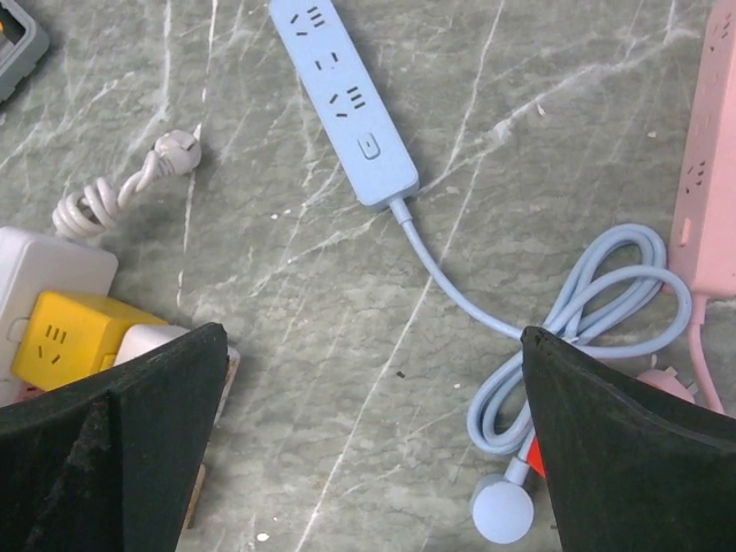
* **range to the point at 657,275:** 28.9 centimetres
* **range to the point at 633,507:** 7.8 centimetres
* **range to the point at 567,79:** 34.7 centimetres
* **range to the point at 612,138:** 33.7 centimetres
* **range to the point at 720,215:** 27.8 centimetres
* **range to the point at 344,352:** 35.5 centimetres
